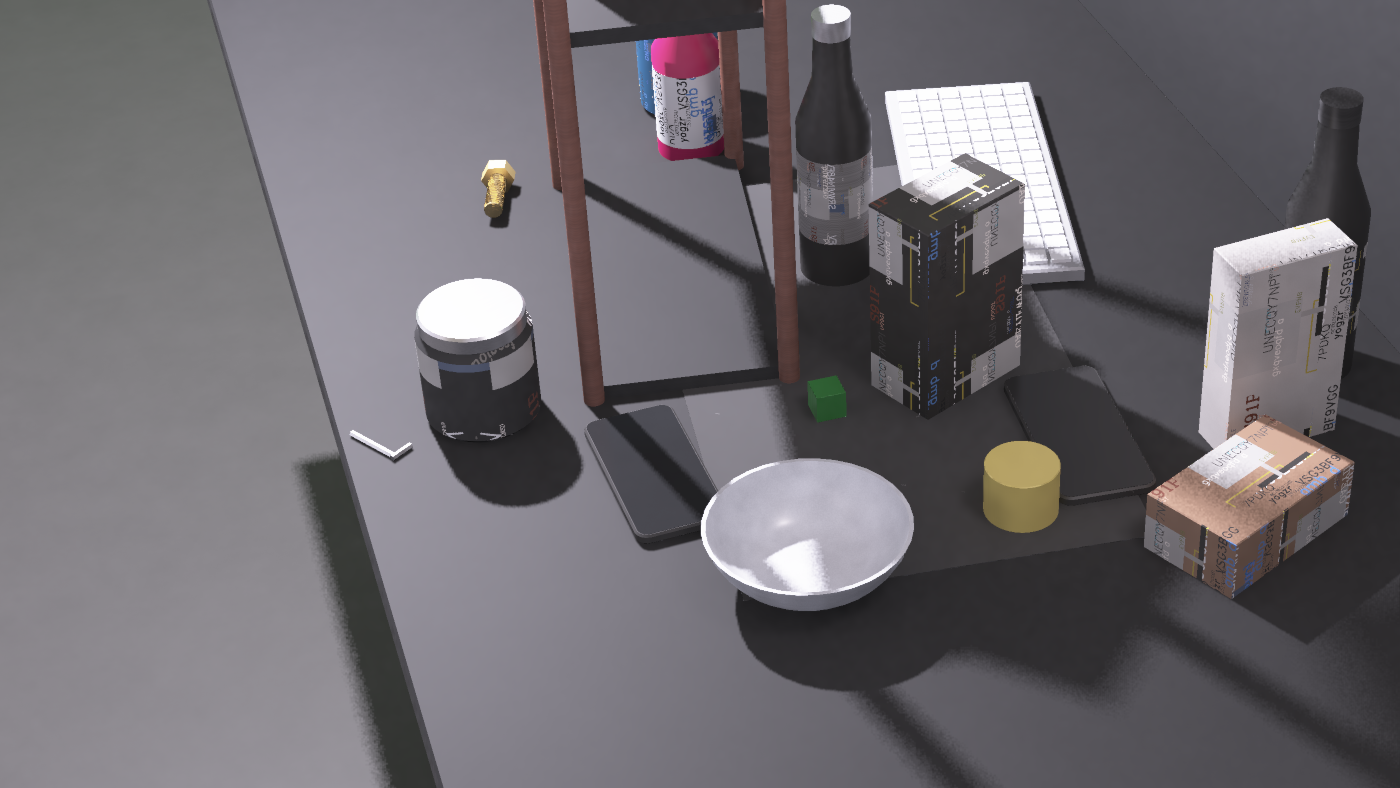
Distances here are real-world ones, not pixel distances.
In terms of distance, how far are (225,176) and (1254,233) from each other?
73.88 inches

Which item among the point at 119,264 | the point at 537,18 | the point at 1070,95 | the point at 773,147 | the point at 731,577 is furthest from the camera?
the point at 119,264

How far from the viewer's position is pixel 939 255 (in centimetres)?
178.1

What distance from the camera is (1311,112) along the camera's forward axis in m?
2.22

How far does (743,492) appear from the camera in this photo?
175.1 centimetres

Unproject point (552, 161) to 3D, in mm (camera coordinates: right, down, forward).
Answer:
(-127, -200, 2135)

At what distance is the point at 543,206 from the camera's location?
213.2cm

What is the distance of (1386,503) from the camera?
5.768 ft

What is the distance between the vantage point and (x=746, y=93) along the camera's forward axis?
2267 millimetres

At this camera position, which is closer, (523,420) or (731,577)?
(731,577)

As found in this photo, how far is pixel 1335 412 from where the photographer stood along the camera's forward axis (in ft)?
5.96

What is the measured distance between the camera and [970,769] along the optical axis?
157.3 cm

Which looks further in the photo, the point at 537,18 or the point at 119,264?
the point at 119,264

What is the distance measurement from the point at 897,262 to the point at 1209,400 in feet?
0.81

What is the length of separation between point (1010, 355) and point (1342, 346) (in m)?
0.25

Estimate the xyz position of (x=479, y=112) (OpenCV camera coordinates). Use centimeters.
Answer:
(-20.1, -25.6, 226.5)

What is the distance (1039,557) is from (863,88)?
66.5 centimetres

